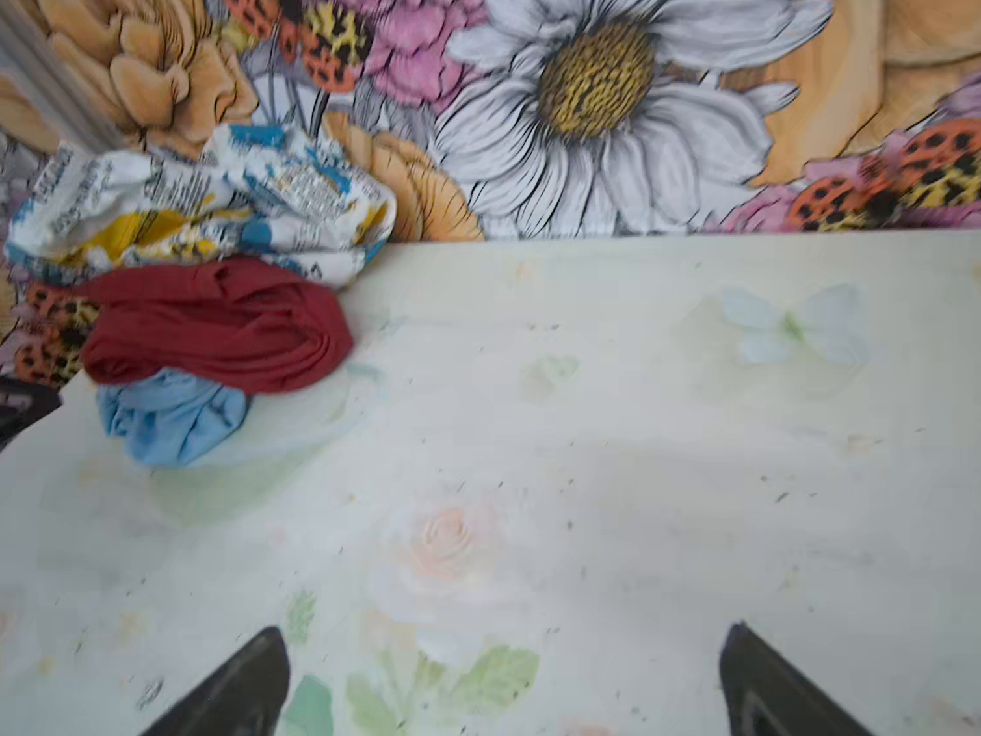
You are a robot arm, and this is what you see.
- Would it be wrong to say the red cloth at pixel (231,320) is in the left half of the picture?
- No.
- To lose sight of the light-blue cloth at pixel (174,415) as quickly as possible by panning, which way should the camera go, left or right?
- Right.
